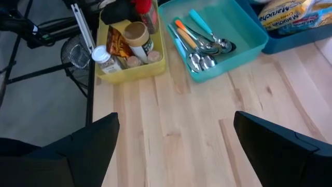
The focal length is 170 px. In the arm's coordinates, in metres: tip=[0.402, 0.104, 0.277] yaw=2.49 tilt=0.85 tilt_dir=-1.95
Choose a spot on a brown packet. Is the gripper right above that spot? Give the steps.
Brown packet: pixel (119, 46)
Spot straight below the gripper: (208, 158)
Gap right in the picture ≈ -0.187 m
Gap up in the picture ≈ 0.258 m
Picture right, in the arm's axes = (cos(yaw), sin(yaw)) = (cos(2.49), sin(2.49)) = (-0.795, 0.606)
Picture up, in the arm's axes = (-sin(yaw), cos(yaw)) = (-0.606, -0.795)
Move = gap right * picture right + gap up * picture up = -0.187 * (-0.795, 0.606) + 0.258 * (-0.606, -0.795) = (-0.008, -0.318) m
Goal = tip + move = (0.402, 0.104) + (-0.008, -0.318) = (0.394, -0.214) m
Length of the move = sqrt((-0.008)^2 + (-0.318)^2) = 0.318 m
Lined up (within 0.02 m)? 0.318 >= 0.02, so no
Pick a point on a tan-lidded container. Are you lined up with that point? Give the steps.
Tan-lidded container: pixel (136, 34)
Spot straight below the gripper: (208, 158)
Gap right in the picture ≈ -0.127 m
Gap up in the picture ≈ 0.258 m
Picture right, in the arm's axes = (cos(yaw), sin(yaw)) = (cos(2.49), sin(2.49)) = (-0.795, 0.606)
Picture up, in the arm's axes = (-sin(yaw), cos(yaw)) = (-0.606, -0.795)
Move = gap right * picture right + gap up * picture up = -0.127 * (-0.795, 0.606) + 0.258 * (-0.606, -0.795) = (-0.055, -0.282) m
Goal = tip + move = (0.402, 0.104) + (-0.055, -0.282) = (0.347, -0.178) m
Length of the move = sqrt((-0.055)^2 + (-0.282)^2) = 0.287 m
Lined up (within 0.02 m)? 0.287 >= 0.02, so no
